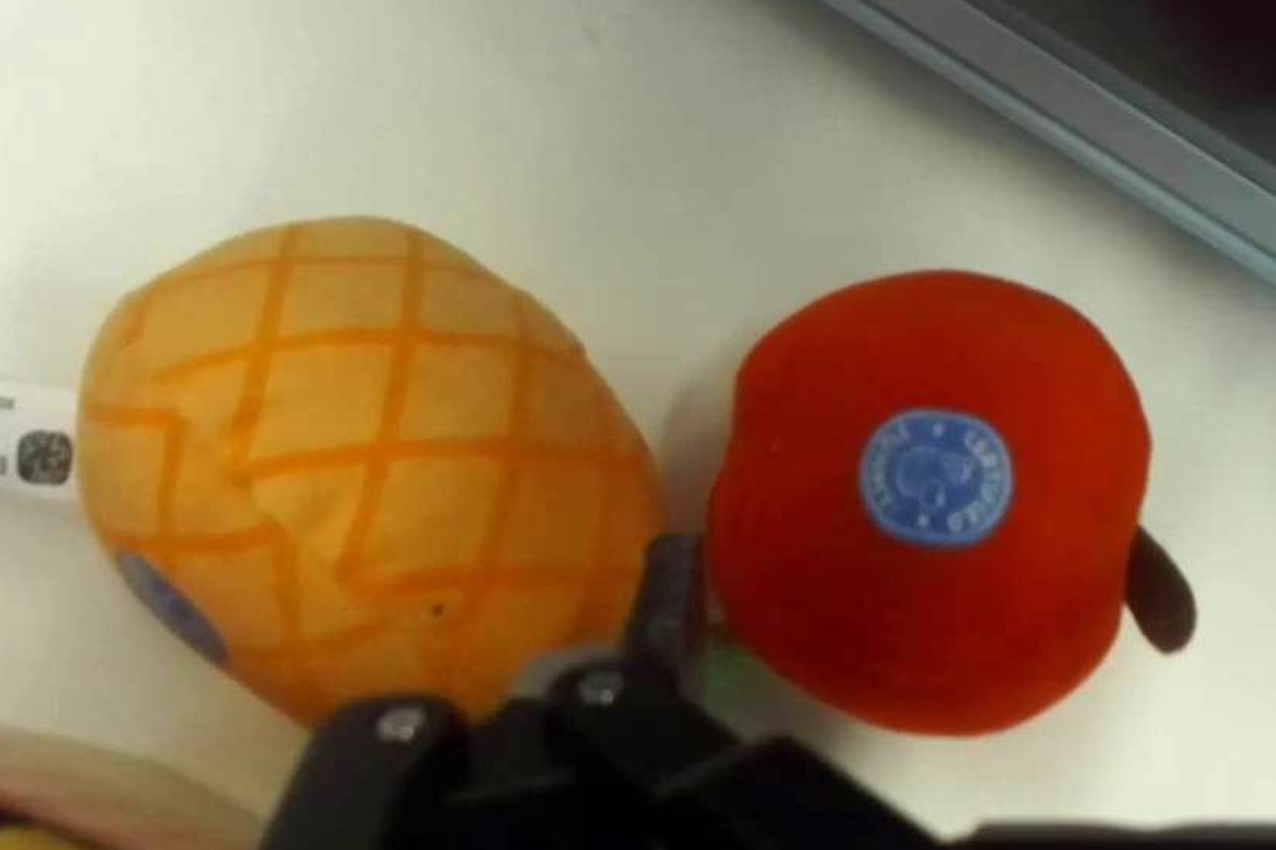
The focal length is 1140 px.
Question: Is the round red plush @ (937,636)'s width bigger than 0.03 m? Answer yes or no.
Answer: Yes.

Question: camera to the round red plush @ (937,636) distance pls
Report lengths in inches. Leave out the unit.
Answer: 6.8

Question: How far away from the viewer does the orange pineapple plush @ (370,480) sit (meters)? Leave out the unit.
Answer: 0.165

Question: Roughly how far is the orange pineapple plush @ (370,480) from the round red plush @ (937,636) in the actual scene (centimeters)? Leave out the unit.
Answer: 8.7

